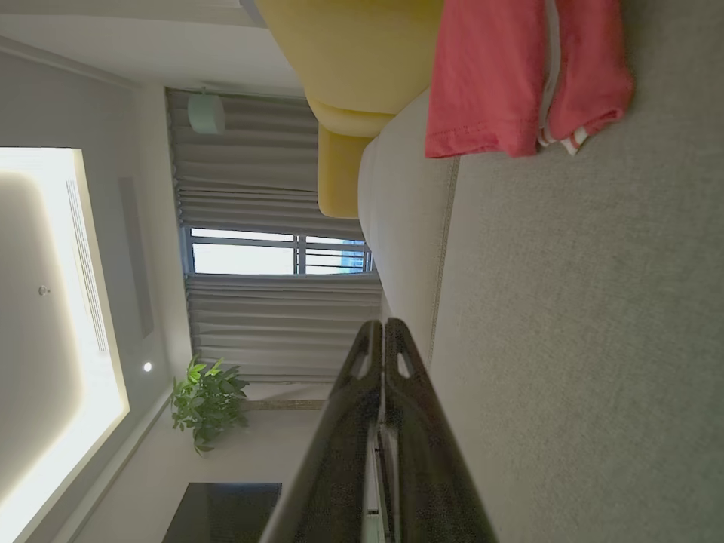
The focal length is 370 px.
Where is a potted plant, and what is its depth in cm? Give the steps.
Pixel: (210, 404)
Edge pixels: (179, 429), (238, 371)
Size in the image = √((238 − 179)² + (429 − 371)²) = 83 px
True size ≈ 74.4 cm
Distance = focal length × true size ÷ size in the image = 370 × 74.4 ÷ 83 = 331.7 cm
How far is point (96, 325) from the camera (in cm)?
283.4
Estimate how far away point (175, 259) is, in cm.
361.6
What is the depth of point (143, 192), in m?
3.373
